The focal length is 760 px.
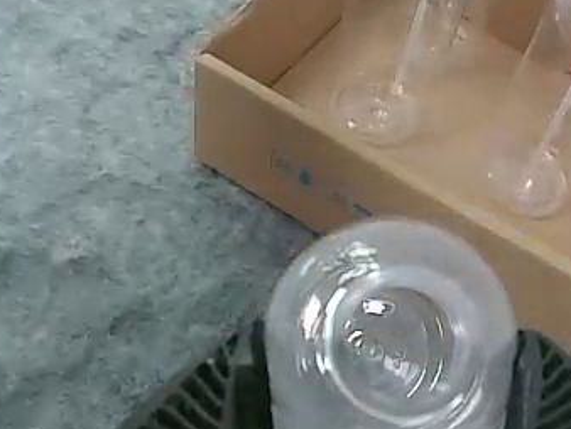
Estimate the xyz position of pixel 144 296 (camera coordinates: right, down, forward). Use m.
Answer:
(-0.045, 0.026, 0.256)

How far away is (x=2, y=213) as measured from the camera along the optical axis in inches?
10.55

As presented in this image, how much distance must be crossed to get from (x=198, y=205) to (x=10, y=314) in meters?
0.07

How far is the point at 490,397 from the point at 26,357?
161 millimetres

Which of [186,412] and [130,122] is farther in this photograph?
[130,122]

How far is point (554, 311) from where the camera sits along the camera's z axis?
23.3cm

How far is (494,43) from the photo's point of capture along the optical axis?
350 mm

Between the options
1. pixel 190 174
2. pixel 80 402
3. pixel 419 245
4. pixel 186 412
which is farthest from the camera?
pixel 190 174

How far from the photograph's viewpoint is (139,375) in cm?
24.1

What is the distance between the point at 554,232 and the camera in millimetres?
290

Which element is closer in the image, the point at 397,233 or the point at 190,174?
the point at 397,233

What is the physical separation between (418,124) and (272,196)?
7.6 centimetres

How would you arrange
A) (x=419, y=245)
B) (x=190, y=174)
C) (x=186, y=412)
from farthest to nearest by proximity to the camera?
(x=190, y=174)
(x=419, y=245)
(x=186, y=412)

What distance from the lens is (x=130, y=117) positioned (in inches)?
11.77

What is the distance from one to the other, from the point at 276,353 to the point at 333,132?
0.405ft

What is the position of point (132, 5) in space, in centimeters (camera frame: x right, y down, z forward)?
(-6.4, -8.8, 33.4)

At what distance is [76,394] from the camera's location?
0.774 ft

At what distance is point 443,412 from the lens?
0.12m

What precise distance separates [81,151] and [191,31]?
7.7 centimetres

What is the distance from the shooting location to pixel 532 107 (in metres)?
0.28

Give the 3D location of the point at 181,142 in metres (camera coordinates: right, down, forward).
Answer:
(-0.039, -0.027, 0.295)

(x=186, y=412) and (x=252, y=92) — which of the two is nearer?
(x=186, y=412)

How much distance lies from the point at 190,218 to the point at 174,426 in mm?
173
